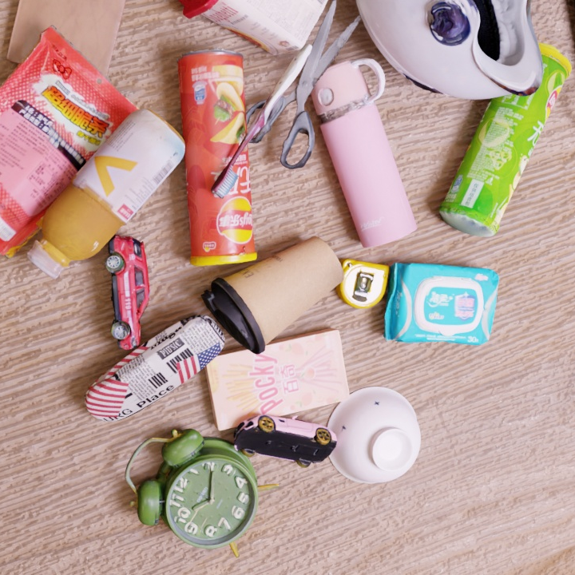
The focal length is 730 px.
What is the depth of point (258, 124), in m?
0.731
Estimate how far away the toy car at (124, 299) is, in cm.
76.7
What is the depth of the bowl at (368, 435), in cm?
84.5
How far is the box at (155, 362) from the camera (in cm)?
77.5
